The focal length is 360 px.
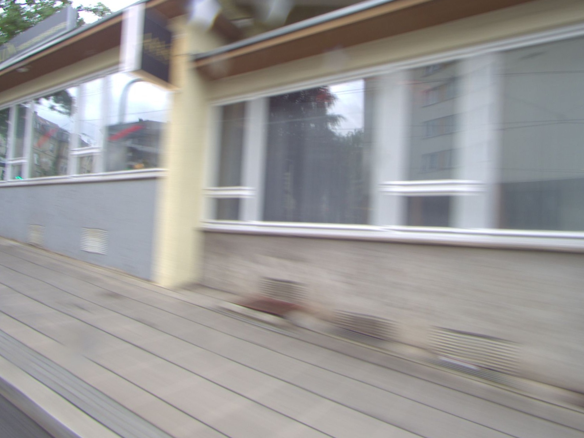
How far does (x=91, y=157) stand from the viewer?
8.02 meters

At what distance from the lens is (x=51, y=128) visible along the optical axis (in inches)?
385

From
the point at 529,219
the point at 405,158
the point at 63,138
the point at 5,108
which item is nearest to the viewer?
the point at 529,219

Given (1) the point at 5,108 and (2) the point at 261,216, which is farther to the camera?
(1) the point at 5,108

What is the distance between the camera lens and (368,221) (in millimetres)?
5466

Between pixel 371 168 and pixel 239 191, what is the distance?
2576 mm

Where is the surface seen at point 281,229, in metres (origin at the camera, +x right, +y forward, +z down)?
(-0.17, 5.87, 0.16)

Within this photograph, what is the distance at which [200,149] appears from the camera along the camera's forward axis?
261 inches

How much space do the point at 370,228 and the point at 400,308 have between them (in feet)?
4.23

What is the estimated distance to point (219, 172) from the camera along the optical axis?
7041mm

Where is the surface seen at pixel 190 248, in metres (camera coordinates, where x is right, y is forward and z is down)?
(-1.85, 6.52, 0.51)

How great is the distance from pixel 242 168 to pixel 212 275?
2010 millimetres

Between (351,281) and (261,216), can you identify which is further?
(261,216)

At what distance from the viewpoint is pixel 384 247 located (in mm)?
4812

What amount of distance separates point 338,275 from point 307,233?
2.66 ft

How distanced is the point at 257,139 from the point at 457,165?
10.5 feet

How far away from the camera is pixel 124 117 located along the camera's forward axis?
8.07 meters

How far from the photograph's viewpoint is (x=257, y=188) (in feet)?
20.4

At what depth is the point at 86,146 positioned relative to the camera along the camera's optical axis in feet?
28.7

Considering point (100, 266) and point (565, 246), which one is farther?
point (100, 266)

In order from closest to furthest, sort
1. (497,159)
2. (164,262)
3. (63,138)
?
1. (497,159)
2. (164,262)
3. (63,138)

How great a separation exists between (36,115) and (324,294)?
1011 cm

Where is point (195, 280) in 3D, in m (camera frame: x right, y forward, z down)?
(-1.79, 6.63, 1.11)
